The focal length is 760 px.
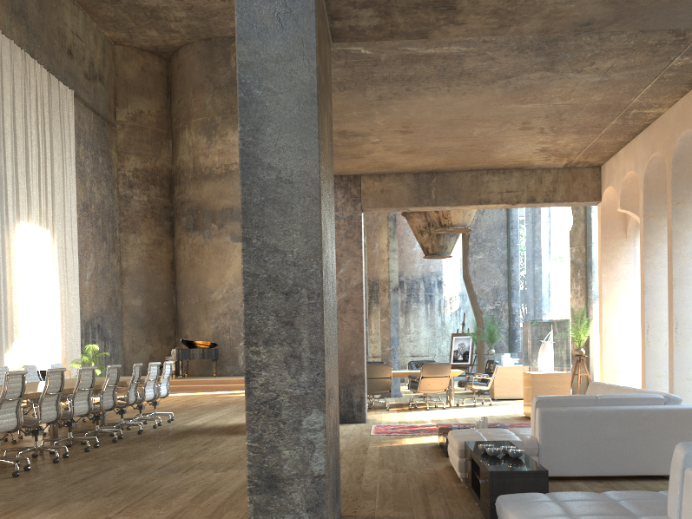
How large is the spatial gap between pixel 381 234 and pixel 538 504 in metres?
14.7

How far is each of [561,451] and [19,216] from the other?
1594 cm

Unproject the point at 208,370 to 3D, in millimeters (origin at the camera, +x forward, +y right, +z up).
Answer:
(25505, -4633, -3719)

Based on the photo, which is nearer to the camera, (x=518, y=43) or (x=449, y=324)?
(x=518, y=43)

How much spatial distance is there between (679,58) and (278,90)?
4908 millimetres

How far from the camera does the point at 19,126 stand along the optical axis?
19.2 meters

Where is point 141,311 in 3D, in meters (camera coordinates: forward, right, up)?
(26.23, -7.03, -1.78)

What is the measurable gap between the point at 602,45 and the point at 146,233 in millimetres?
21571

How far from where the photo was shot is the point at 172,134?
1099 inches

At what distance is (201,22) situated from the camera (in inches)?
999

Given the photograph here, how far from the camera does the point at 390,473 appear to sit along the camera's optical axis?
6856 mm

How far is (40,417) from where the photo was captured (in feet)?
26.2

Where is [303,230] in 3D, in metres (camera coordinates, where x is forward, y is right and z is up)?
(4.23, -0.23, 0.15)

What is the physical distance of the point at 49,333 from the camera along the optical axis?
1977 cm

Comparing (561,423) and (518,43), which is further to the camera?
(518,43)

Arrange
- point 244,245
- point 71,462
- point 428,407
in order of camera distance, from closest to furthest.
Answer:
point 244,245
point 71,462
point 428,407

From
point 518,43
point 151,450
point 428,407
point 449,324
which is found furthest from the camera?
point 449,324

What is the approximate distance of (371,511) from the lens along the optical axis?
17.2 ft

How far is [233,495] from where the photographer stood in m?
5.96

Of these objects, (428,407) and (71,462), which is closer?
(71,462)

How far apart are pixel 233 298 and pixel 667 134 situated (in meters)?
18.2

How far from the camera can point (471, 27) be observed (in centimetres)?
529

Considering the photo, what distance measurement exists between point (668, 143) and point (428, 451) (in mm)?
4529
